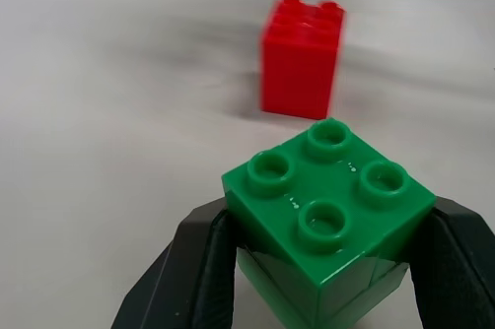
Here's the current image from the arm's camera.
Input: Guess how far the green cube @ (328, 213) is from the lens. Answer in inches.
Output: That's 3.1 in.
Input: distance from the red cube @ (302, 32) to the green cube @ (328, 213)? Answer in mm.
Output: That's roughly 99 mm.
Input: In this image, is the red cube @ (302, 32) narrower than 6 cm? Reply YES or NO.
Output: YES
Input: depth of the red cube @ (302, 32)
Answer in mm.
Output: Approximately 152 mm.
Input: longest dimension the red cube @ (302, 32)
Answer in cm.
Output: Estimated 4.6 cm.
